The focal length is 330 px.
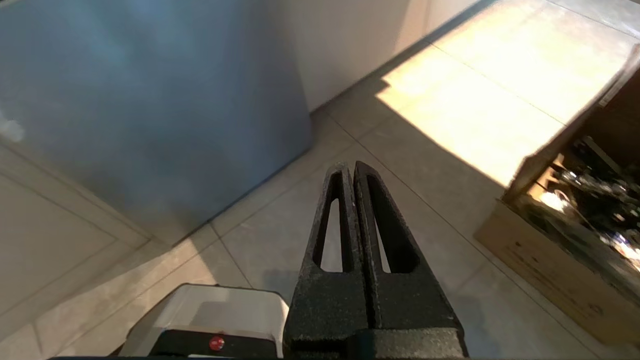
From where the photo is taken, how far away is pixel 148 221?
96.2cm

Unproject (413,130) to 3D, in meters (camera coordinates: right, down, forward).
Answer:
(0.338, -0.181, 1.215)

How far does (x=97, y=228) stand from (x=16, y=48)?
1.893 feet

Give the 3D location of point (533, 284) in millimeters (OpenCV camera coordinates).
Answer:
(567, 277, 875)

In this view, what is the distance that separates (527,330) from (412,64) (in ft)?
3.40

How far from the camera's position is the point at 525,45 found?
1.35 m

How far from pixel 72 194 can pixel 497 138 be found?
1288mm

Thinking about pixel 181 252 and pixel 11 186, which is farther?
pixel 181 252

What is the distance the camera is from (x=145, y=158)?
80.8cm

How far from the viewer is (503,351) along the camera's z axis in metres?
0.83

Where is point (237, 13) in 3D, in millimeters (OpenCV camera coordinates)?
(-178, -356, 712)

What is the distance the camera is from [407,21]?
1194mm

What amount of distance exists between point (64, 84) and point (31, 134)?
117 mm

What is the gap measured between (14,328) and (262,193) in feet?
2.80

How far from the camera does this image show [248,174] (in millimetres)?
1093

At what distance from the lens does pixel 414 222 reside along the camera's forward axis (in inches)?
40.75

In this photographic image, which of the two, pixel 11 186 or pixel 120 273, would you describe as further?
pixel 120 273

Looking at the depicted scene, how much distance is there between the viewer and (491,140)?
114.2cm

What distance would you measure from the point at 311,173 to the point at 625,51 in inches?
50.55

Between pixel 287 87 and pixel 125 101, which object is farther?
pixel 287 87

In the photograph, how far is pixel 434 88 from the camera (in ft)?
4.27
